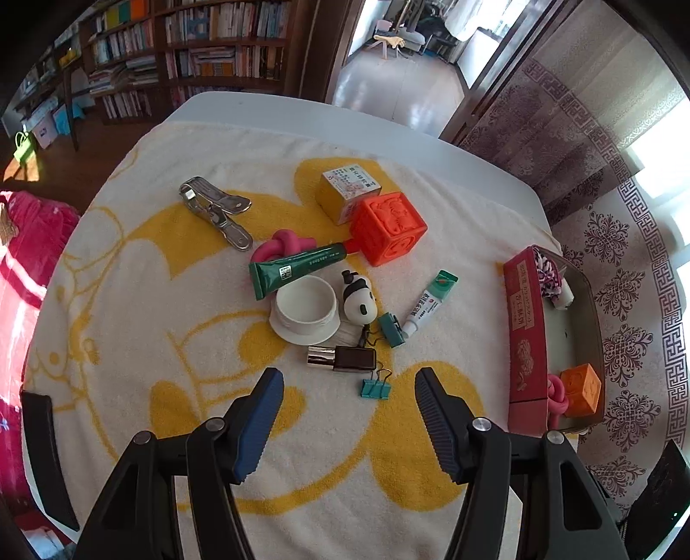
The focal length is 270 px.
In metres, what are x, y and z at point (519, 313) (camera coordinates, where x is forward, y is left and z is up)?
(0.283, -0.212, -0.013)

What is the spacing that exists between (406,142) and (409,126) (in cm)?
160.6

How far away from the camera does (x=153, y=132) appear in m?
0.274

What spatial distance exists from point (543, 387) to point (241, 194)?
15.76 inches

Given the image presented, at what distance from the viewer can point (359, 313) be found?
0.750ft

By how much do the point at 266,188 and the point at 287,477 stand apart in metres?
0.305

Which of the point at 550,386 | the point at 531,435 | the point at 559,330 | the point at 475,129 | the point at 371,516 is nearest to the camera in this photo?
the point at 371,516

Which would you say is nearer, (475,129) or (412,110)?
(475,129)

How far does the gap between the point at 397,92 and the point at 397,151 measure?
2.193 metres

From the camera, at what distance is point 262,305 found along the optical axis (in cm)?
23.6

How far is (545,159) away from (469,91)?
998 mm

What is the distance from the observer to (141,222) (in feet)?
0.754

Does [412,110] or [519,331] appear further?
[412,110]

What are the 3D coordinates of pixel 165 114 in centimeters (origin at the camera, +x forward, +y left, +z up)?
(104.4, 116.3, 119.3)

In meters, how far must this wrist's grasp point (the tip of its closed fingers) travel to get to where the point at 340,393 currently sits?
0.104

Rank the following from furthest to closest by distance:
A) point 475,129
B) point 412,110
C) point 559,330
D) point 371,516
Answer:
point 412,110 > point 475,129 > point 559,330 > point 371,516

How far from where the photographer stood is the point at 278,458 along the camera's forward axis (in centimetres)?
19.0

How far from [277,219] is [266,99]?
31.3cm

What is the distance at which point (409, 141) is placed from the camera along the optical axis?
1.313 ft

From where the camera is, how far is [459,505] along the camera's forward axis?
202 millimetres

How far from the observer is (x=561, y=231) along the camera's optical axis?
48.2 centimetres

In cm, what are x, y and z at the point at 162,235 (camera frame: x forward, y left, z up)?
(23.2, 20.5, 7.4)

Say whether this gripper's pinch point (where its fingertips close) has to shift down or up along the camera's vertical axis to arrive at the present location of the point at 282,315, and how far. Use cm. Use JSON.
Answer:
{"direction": "up", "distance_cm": 2.5}

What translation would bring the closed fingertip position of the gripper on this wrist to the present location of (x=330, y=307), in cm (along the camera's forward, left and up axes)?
(9.2, 1.6, 3.1)

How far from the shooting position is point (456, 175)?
0.391 metres

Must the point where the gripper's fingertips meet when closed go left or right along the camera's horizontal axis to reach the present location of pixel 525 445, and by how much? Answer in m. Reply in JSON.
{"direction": "right", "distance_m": 0.059}

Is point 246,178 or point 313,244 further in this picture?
point 246,178
